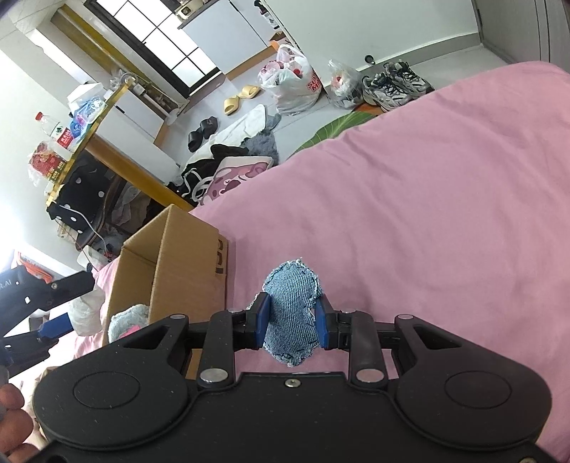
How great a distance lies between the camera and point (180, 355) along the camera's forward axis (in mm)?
72

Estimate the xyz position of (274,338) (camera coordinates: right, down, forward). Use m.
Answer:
(-0.010, 0.054, 0.130)

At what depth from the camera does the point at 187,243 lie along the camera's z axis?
273mm

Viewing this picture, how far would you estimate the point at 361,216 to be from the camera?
0.251 m

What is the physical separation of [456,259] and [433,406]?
0.566ft

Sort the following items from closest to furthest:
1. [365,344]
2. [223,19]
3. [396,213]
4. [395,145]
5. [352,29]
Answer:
[365,344] < [396,213] < [395,145] < [352,29] < [223,19]

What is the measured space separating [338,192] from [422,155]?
9.8 cm

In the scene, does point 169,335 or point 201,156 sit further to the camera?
point 201,156

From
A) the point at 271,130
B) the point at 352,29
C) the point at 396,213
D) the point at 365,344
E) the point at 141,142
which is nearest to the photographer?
the point at 365,344

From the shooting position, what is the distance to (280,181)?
0.337 metres

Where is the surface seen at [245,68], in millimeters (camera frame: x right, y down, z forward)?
(-421, -1456, 1968)

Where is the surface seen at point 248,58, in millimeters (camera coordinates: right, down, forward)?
(-386, -1520, 1895)

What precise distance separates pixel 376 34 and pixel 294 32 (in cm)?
35.3

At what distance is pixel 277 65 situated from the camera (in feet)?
3.525

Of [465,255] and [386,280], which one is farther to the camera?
[386,280]

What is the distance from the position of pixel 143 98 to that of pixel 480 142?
293.0 centimetres

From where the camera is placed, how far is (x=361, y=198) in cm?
25.9

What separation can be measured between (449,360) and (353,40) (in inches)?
48.38

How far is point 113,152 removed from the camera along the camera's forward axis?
2.500 ft

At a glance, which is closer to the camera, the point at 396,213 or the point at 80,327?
the point at 80,327

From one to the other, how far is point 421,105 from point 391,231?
0.558 ft

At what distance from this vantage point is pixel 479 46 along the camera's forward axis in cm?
78.8

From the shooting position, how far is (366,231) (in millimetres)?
240
